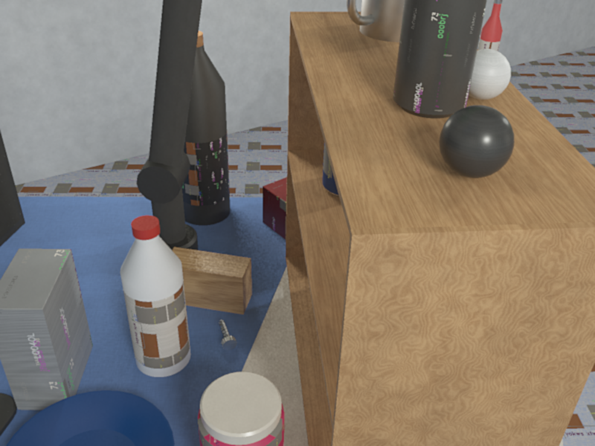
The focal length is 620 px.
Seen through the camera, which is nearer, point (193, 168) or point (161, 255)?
point (161, 255)

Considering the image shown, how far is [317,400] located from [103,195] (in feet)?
7.628

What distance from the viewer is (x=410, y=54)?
0.487 m

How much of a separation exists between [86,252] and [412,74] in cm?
66.2

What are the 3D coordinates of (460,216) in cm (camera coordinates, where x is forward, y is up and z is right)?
(39.1, 0.4, 10.3)

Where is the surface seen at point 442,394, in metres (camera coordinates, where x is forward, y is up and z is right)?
(0.462, -0.128, 0.108)

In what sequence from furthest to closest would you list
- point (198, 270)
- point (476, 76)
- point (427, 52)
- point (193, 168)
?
point (193, 168), point (198, 270), point (476, 76), point (427, 52)

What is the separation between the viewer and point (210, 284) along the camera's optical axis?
0.847 meters

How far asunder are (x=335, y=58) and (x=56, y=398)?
19.38 inches

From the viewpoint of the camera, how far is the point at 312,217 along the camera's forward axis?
722 millimetres

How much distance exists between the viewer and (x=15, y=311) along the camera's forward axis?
636 mm

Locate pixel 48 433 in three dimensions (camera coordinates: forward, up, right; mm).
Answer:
(684, -233, -275)

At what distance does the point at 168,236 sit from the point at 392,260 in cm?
60.4

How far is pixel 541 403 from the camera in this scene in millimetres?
478

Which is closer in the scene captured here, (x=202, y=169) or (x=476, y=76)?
(x=476, y=76)

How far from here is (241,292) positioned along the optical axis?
84.3cm

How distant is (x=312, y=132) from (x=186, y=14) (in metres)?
0.224

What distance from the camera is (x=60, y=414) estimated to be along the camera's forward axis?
0.699 m

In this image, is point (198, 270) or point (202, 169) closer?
point (198, 270)

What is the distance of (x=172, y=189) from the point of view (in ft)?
2.862

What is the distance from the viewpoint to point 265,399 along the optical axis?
1.882 feet

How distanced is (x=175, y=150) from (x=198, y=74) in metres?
0.133

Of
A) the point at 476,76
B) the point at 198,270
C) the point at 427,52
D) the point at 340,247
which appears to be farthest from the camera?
the point at 198,270
